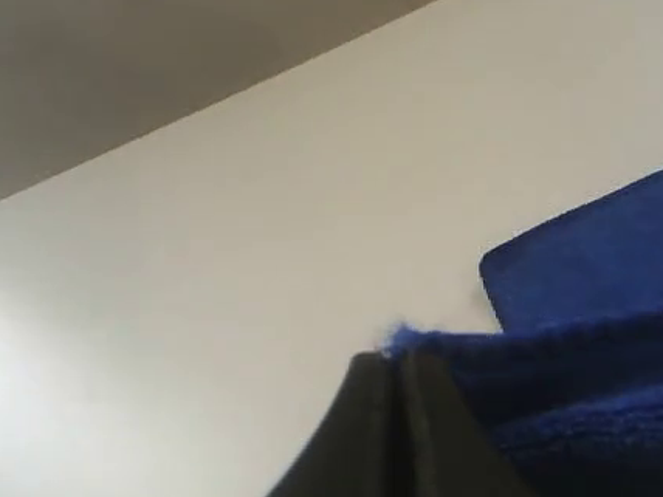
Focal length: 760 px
Between the surface at [33, 126] and the surface at [248, 327], the more distant from the lens is the surface at [33, 126].
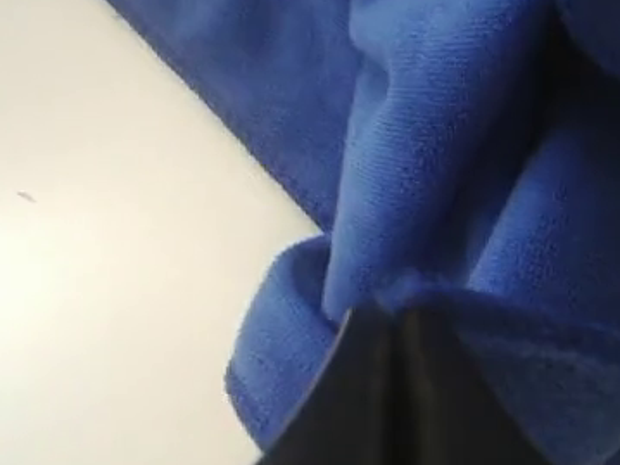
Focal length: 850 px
Between the surface at [69, 341] and the surface at [434, 106], the more distant from the lens is the surface at [69, 341].
